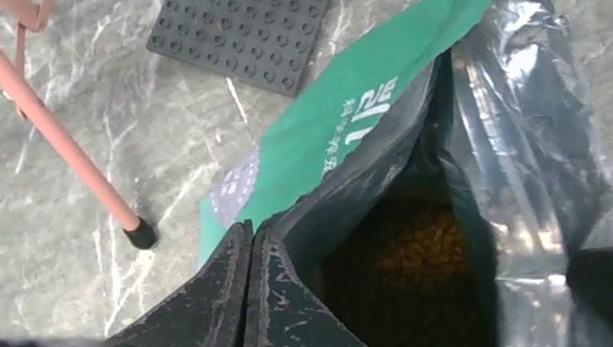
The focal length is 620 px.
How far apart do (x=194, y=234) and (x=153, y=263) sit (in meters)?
0.039

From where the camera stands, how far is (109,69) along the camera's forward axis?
0.519 m

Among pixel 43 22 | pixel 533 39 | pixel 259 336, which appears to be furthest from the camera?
pixel 43 22

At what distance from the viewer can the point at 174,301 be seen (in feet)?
0.315

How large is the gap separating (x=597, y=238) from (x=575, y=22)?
40.6 centimetres

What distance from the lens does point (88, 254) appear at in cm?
49.5

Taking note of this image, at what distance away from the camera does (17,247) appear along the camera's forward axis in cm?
49.7

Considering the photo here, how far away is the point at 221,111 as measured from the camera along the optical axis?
51.2 centimetres

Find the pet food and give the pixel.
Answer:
(411, 248)

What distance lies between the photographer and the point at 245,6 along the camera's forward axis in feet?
1.658

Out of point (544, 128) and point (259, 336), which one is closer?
point (259, 336)

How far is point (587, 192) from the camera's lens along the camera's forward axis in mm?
167

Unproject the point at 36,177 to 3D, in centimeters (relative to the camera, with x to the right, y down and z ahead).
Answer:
(-22.5, 0.3, 50.5)

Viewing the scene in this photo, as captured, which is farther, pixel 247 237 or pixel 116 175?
pixel 116 175

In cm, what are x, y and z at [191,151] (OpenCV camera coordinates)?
(-9.5, -1.9, 50.8)

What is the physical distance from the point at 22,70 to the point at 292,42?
207 millimetres

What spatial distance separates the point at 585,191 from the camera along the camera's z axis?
0.548 ft

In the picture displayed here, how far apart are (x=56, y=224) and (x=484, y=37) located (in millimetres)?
431
